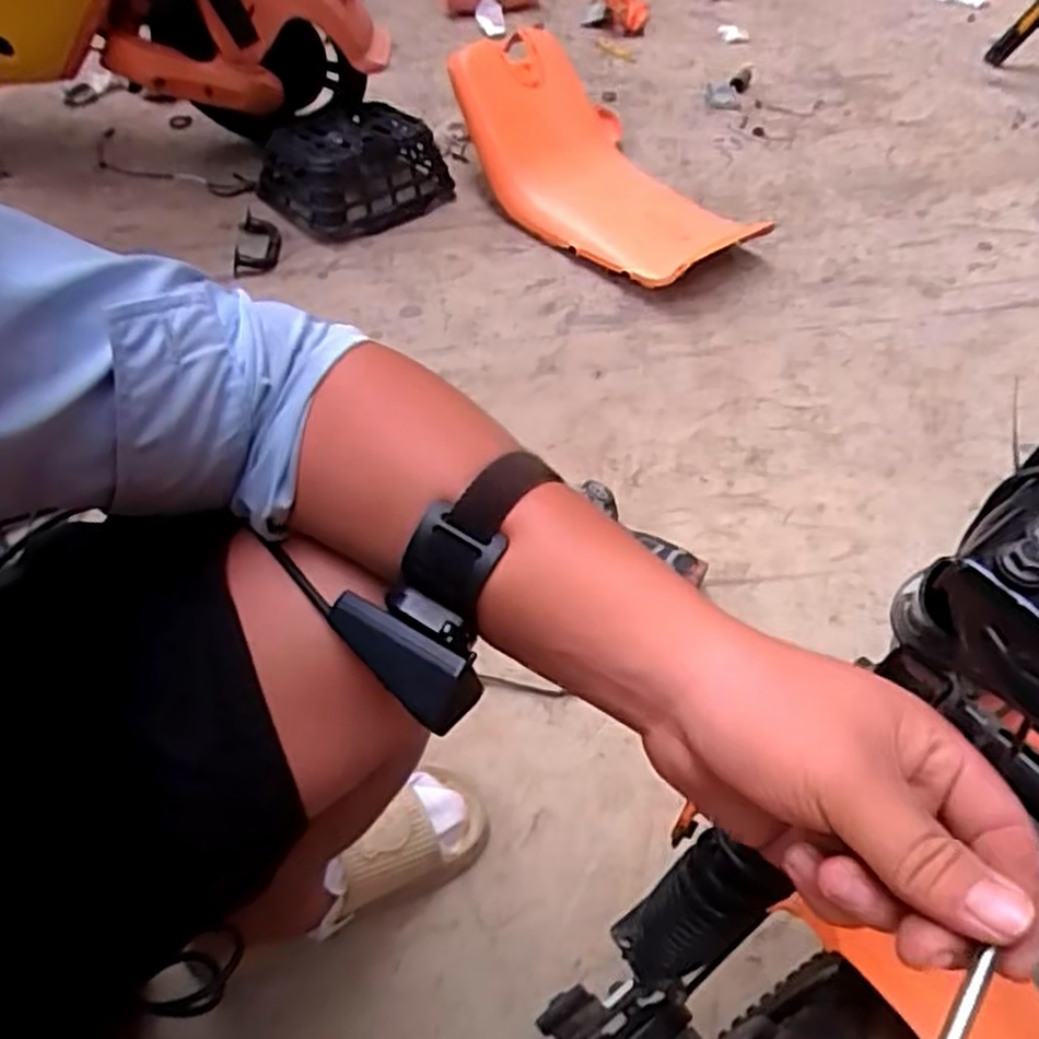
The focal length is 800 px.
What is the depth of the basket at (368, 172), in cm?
153.7
